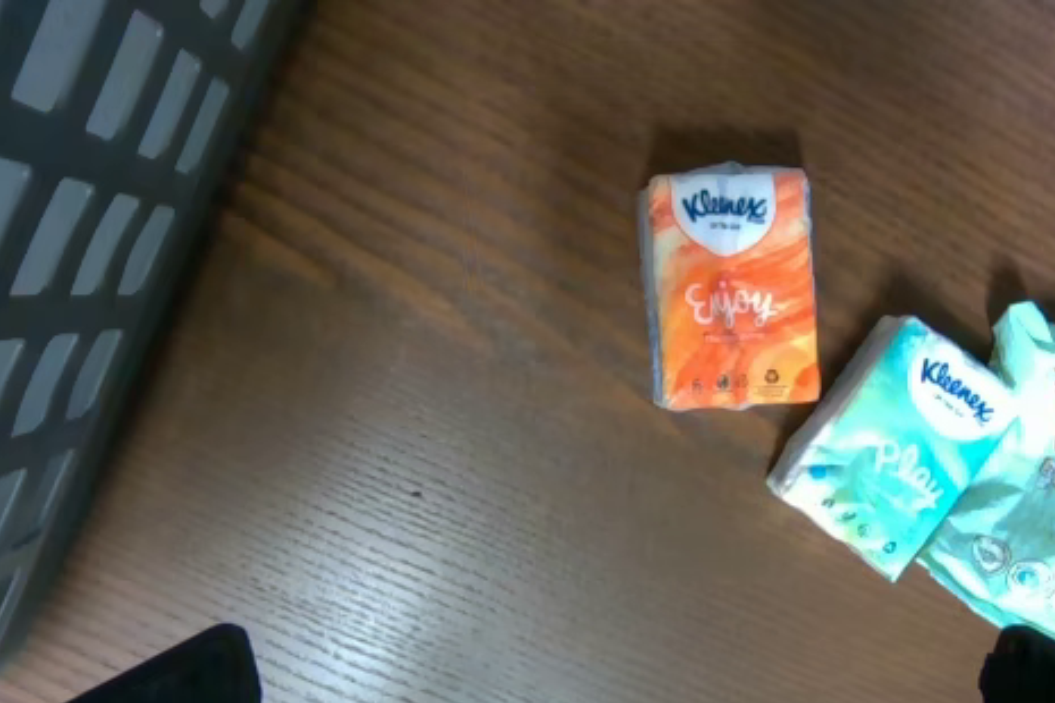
What would the orange Kleenex pack at (722, 214) measure tip to tip?
[A] 136 millimeters
[B] 23 millimeters
[C] 41 millimeters
[D] 75 millimeters
[D] 75 millimeters
How wide is the orange Kleenex pack at (722, 214), for grasping purposes?
[A] 214 millimeters
[B] 107 millimeters
[C] 54 millimeters
[D] 27 millimeters
[C] 54 millimeters
In the actual world, the orange Kleenex pack at (722, 214) is how far from the mint wipes pouch at (1033, 531)?
[A] 281 millimeters
[B] 991 millimeters
[C] 150 millimeters
[D] 528 millimeters
[C] 150 millimeters
